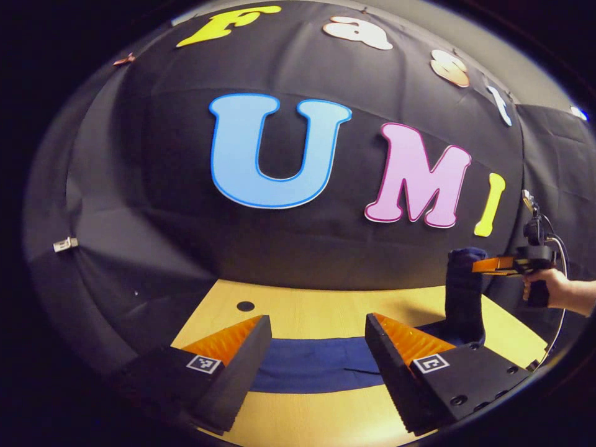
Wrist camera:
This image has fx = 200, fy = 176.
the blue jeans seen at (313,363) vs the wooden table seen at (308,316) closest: blue jeans
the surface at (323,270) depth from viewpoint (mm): 570
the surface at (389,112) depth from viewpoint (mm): 386
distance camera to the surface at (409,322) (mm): 462
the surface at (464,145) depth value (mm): 408
